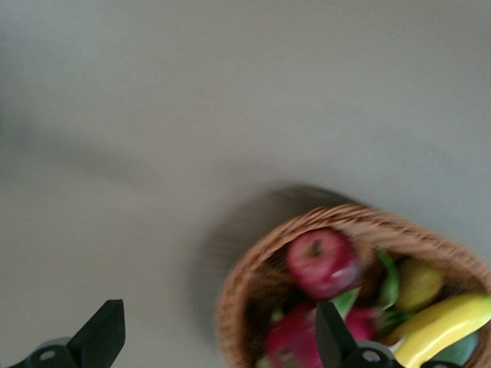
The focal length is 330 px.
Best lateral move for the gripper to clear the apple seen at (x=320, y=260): left.
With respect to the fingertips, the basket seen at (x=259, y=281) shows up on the right side of the frame.
